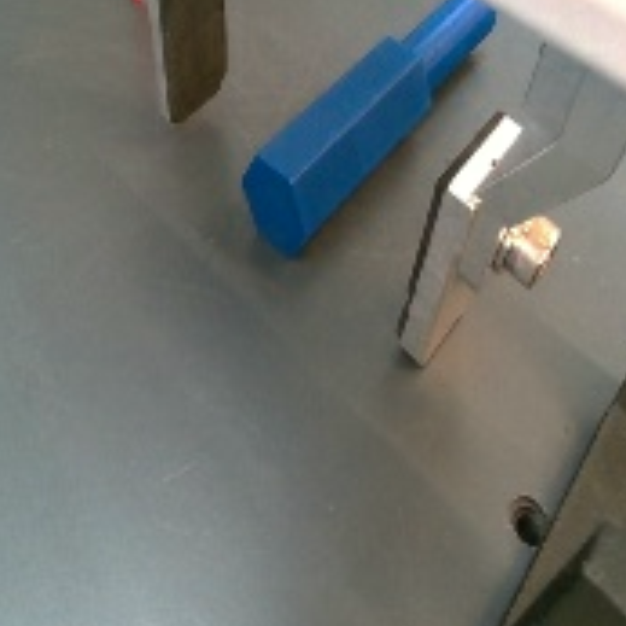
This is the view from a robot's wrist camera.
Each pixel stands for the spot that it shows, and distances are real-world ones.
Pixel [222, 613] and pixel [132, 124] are 11.4 centimeters apart.
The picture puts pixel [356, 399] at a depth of 12.8 centimeters.
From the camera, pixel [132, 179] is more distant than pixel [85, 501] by 4.6 centimeters.
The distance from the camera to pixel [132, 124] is 16.9 centimeters.
